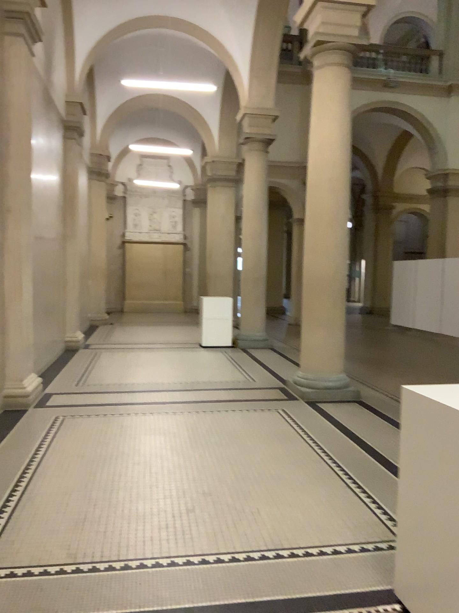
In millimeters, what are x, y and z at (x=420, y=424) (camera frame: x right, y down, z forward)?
(789, 493, 2123)

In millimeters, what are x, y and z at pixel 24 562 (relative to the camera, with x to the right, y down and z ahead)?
(-1048, 1307, 2596)

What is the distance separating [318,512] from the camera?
10.5 ft

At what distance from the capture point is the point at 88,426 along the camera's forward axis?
4.79 m

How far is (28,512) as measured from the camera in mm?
3127

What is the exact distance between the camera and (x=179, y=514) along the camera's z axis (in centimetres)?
312

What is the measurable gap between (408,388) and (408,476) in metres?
0.38

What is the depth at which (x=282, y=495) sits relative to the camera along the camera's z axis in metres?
3.42

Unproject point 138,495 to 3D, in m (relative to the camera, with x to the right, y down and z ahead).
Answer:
(-0.61, 1.26, 3.38)

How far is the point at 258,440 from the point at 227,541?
1712 millimetres

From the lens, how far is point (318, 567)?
102 inches

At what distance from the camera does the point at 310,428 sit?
4852 millimetres

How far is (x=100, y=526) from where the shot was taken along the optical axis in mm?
2963

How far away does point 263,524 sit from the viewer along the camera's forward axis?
302 cm
